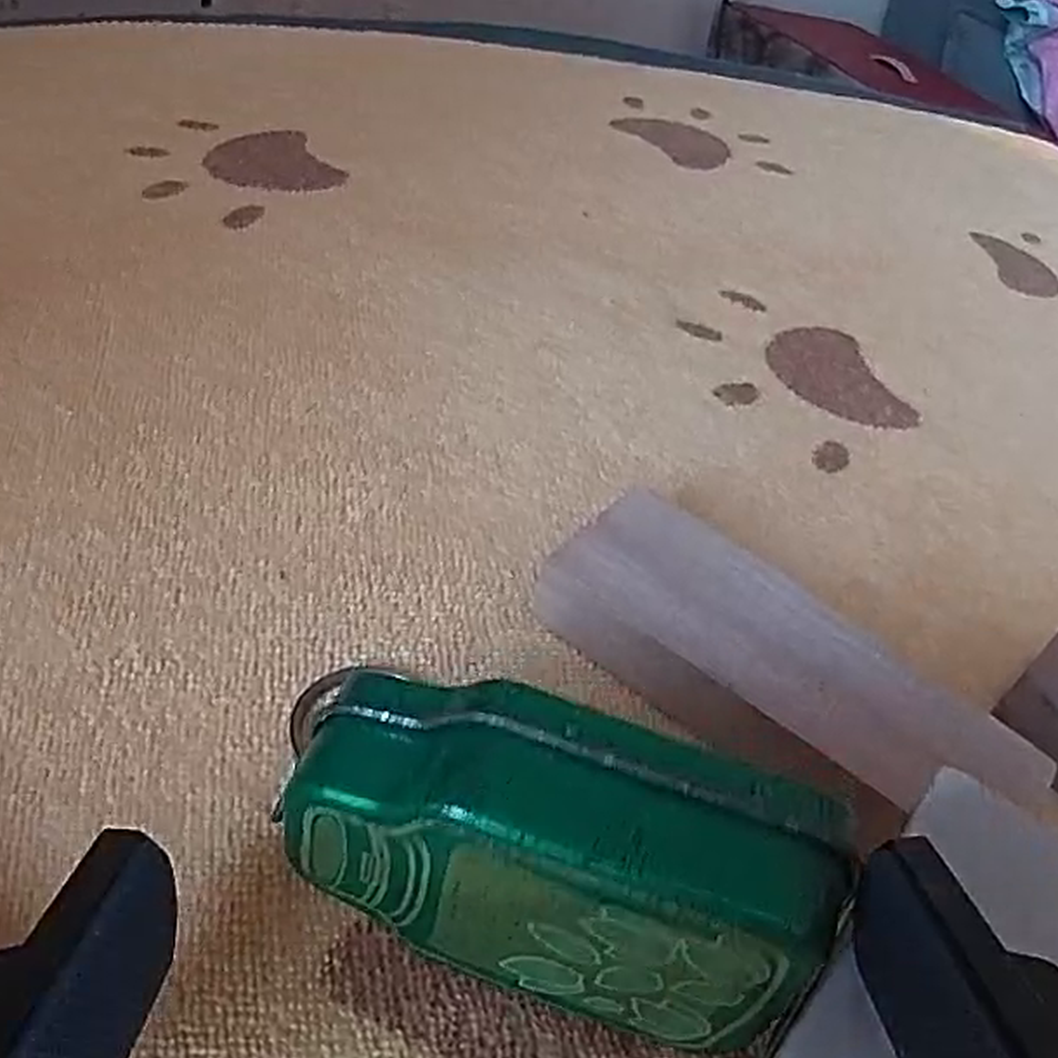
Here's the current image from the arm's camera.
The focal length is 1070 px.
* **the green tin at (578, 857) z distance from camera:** 11.3 centimeters
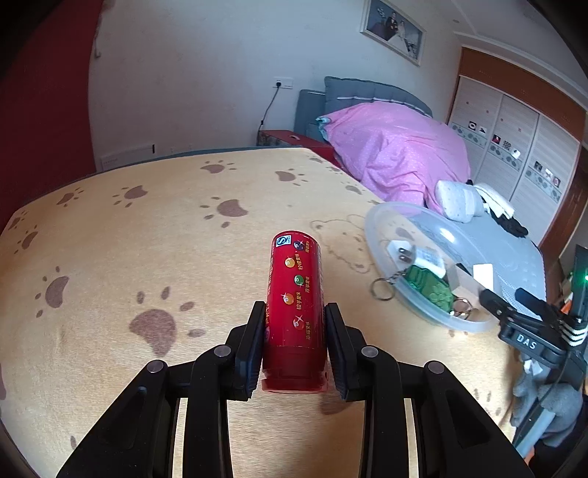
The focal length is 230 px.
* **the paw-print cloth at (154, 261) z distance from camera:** 19.9 centimeters
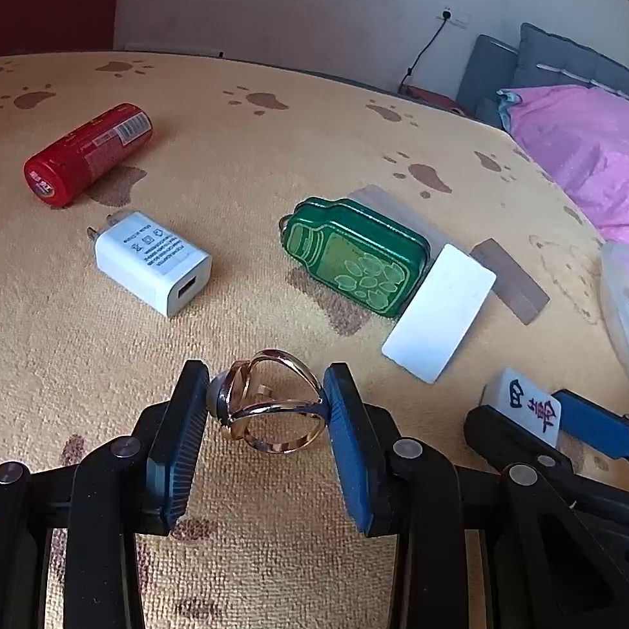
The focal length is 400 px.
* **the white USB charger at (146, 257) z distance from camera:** 15.6 centimeters
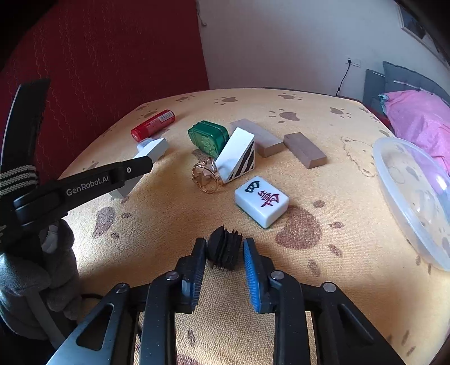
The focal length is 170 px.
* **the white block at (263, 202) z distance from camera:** 13.7 centimeters
